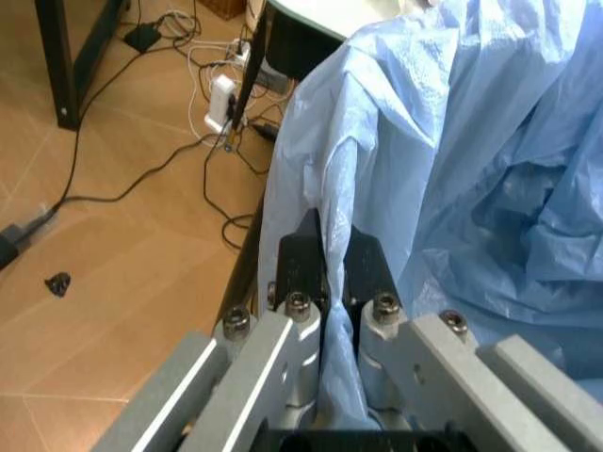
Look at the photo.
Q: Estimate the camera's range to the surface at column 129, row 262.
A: 0.881 metres
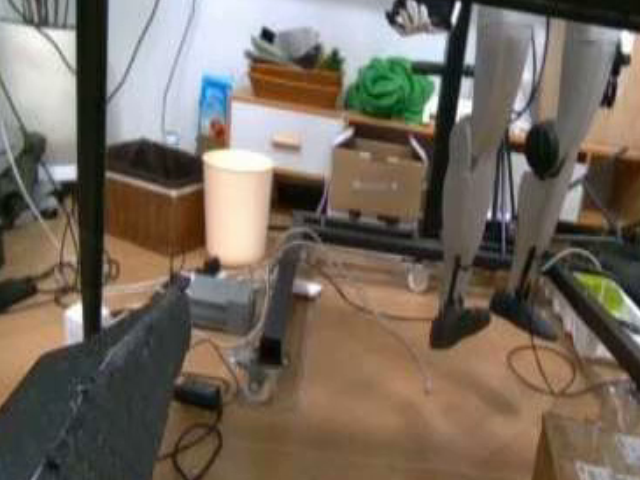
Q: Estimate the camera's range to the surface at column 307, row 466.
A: 1.180 metres
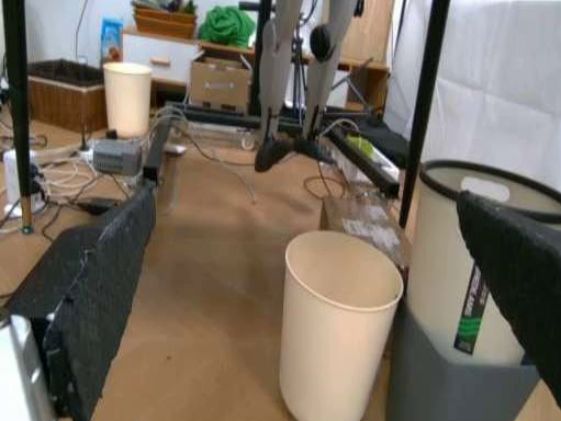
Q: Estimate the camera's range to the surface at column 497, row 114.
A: 1.596 metres
